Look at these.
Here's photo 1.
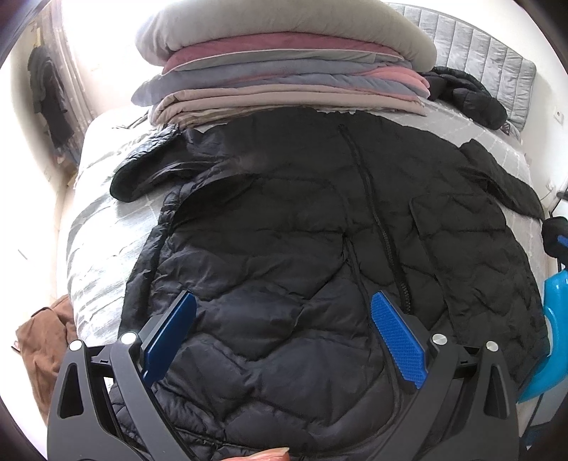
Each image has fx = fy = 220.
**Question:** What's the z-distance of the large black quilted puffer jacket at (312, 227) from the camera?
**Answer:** 239 mm

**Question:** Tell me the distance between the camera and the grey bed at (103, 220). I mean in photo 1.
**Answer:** 288 mm

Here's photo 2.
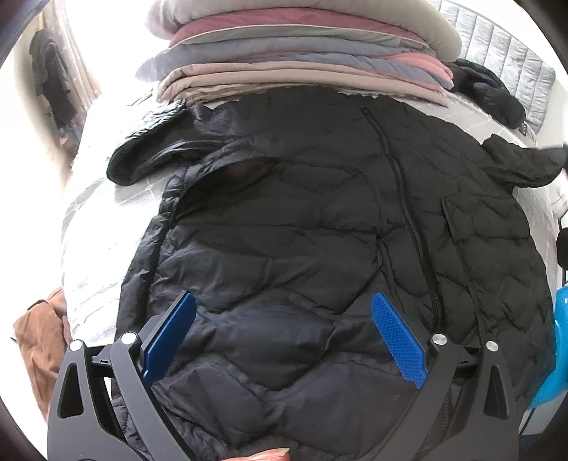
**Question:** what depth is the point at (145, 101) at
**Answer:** 540 mm

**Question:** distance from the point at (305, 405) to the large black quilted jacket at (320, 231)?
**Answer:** 145 mm

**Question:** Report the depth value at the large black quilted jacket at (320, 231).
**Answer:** 197 mm

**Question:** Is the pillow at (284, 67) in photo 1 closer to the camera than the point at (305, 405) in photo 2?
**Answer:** Nope

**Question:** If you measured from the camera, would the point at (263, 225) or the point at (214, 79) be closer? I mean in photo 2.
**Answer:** The point at (263, 225)

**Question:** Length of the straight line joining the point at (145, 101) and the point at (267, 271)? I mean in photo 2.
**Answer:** 758 mm

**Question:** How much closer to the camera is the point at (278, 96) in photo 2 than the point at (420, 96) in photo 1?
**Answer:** 139 mm

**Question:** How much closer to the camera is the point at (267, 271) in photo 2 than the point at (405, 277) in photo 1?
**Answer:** 39 mm

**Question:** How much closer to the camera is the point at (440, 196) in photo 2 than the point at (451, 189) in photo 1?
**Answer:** 56 mm

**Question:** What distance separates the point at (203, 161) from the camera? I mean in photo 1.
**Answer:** 327 mm

